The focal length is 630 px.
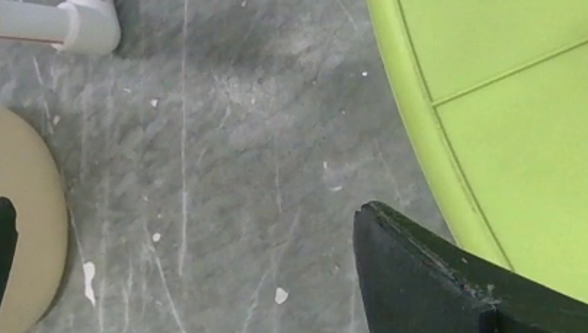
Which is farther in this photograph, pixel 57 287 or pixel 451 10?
pixel 57 287

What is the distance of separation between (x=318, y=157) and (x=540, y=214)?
0.520 feet

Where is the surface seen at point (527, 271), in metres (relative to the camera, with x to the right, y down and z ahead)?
(0.080, 0.036, 0.234)

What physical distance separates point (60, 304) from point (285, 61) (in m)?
0.283

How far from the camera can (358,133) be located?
35.7 cm

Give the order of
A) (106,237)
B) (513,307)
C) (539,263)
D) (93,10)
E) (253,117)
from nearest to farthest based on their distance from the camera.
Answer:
(513,307), (539,263), (253,117), (93,10), (106,237)

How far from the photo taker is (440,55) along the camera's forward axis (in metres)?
0.246

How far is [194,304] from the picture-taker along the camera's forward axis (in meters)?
0.424

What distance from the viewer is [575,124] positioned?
22.3 cm

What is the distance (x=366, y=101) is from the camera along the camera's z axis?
1.162ft

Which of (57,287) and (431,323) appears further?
(57,287)

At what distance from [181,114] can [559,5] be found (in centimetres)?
26.1

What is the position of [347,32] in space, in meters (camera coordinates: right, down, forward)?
(0.029, -0.075, 0.358)

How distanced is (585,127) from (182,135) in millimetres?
266

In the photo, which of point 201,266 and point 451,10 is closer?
point 451,10

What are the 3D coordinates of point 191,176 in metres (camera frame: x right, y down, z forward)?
(-0.070, 0.007, 0.422)

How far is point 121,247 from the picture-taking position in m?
0.460

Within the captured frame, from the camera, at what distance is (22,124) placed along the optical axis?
492mm

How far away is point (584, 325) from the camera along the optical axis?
8.1cm

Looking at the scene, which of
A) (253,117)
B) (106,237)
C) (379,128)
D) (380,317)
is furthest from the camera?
(106,237)

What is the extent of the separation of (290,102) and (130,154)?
0.464 ft

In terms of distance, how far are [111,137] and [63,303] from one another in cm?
14.6

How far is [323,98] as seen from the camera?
1.204 ft
